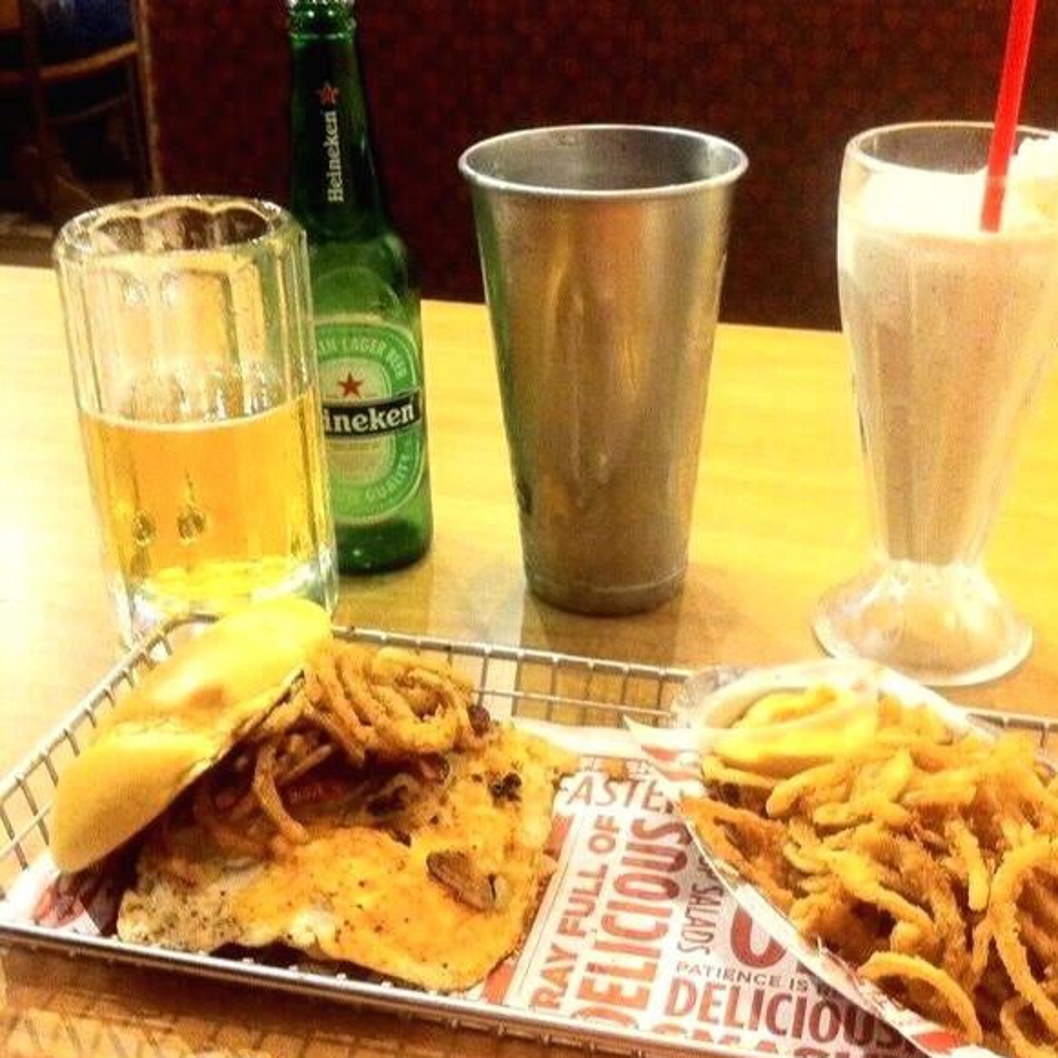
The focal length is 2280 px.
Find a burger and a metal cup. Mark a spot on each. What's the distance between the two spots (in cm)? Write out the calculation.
Burger: at (315, 803), depth ≈ 67.5 cm
Metal cup: at (605, 345), depth ≈ 76.9 cm
Offset in the image plane ≈ 17.0 cm
Depth offset = 76.9 − 67.5 = 9.4 cm
Straight-line distance = √(offset in the image plane² + depth offset²) = √(17.0² + 9.4²) = 19.4 cm
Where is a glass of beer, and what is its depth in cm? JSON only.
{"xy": [199, 405], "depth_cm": 79.1}
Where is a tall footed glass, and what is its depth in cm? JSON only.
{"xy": [951, 374], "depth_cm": 76.5}
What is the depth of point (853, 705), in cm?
70.7
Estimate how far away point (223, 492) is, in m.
0.79
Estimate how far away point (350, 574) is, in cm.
85.9
